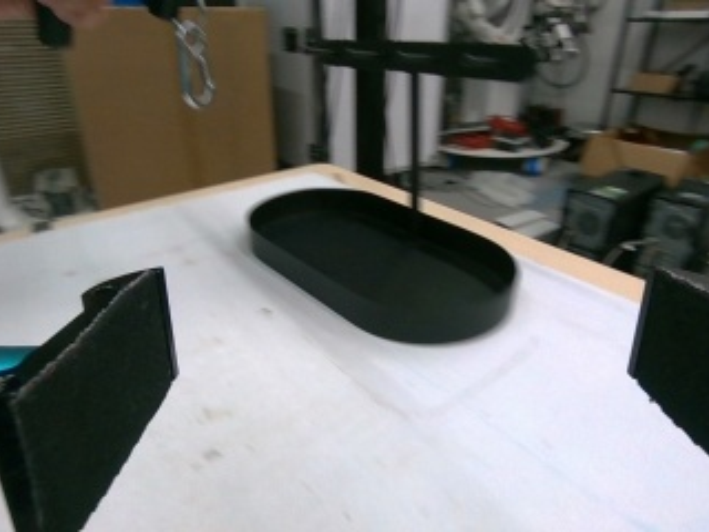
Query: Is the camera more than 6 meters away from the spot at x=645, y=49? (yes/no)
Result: no
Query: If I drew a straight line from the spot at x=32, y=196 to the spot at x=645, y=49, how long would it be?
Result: 3.29 meters
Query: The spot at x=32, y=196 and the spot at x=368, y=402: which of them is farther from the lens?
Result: the spot at x=32, y=196
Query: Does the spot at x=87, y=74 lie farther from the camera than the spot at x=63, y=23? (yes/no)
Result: yes
